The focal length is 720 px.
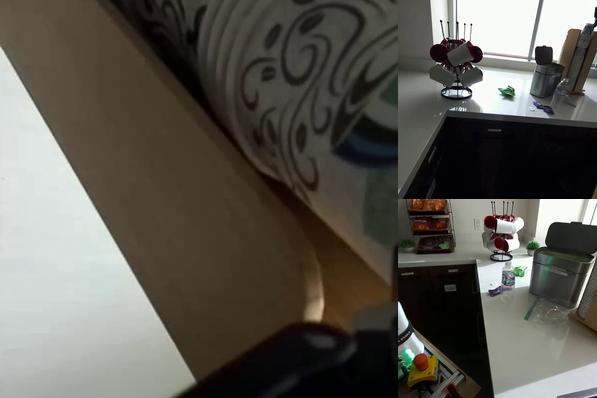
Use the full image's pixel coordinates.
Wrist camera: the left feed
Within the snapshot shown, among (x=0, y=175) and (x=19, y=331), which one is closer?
(x=0, y=175)

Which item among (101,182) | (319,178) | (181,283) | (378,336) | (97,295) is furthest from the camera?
(97,295)

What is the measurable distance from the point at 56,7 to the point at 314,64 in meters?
0.18

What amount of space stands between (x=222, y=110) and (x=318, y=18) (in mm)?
46

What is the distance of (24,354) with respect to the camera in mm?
857

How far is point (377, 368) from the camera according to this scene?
0.392 feet

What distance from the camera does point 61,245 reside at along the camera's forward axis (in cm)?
77.7

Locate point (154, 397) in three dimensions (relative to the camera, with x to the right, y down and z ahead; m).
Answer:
(-0.061, 0.282, 1.039)

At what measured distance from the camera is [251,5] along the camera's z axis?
8.64 inches

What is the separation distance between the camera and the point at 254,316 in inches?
8.87

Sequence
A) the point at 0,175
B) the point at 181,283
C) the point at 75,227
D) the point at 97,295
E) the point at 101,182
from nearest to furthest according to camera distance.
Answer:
the point at 181,283 → the point at 101,182 → the point at 0,175 → the point at 75,227 → the point at 97,295

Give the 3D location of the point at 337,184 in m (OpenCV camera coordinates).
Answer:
(0.037, -0.004, 0.190)

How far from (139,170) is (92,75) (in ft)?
0.18

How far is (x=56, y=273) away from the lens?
79.8 centimetres

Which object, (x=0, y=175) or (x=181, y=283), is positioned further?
(x=0, y=175)

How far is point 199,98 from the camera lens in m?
0.25

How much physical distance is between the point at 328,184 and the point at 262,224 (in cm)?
2.8

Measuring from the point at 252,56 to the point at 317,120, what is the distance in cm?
3.4

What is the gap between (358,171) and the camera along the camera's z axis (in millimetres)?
184

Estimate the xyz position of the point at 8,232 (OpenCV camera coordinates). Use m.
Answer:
(-0.181, 0.033, 0.736)

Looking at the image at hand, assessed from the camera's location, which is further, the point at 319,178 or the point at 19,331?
the point at 19,331

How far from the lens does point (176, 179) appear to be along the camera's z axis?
0.851 ft

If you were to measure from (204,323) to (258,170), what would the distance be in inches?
2.57
